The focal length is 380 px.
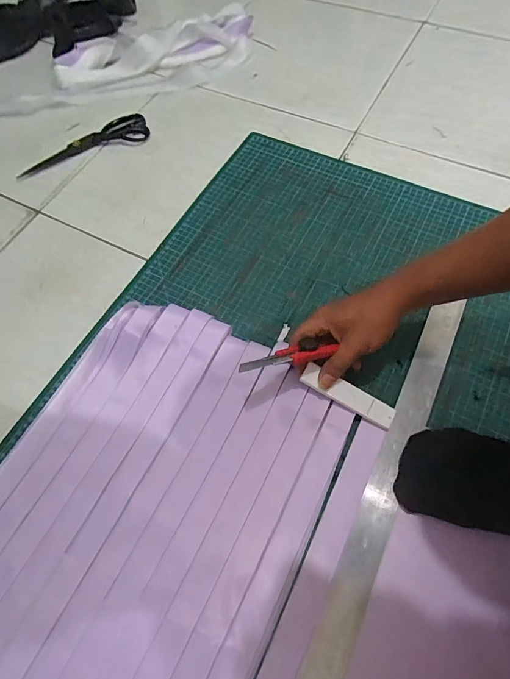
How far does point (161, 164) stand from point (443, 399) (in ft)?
1.877

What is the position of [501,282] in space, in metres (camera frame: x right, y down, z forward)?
(0.238, -0.055, 0.364)

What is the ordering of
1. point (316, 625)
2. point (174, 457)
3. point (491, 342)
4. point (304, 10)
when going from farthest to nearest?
point (304, 10) > point (491, 342) > point (174, 457) > point (316, 625)

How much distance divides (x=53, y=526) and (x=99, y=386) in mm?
155

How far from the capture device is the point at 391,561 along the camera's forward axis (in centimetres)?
38.4

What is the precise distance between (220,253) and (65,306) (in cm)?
23.3

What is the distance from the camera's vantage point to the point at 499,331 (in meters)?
0.487

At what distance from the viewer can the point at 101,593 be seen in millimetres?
373

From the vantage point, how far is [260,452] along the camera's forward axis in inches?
17.14

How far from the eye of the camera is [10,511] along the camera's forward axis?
40.9cm

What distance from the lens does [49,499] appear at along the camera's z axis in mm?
412

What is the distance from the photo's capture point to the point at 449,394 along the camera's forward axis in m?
0.455

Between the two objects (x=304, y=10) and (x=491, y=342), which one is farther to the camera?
(x=304, y=10)

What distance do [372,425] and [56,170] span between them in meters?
0.645

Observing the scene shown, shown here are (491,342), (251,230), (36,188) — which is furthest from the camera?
(36,188)

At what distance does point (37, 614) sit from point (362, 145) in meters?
0.770

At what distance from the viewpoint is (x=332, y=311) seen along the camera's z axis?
0.415 meters

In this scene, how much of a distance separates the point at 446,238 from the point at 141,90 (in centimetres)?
62.2

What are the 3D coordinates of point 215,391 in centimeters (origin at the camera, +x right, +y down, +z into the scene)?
(-4.8, 6.3, 46.0)

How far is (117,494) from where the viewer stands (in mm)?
415

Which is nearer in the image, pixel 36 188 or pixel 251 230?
pixel 251 230

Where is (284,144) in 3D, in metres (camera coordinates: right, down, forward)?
(0.051, -0.339, 0.654)
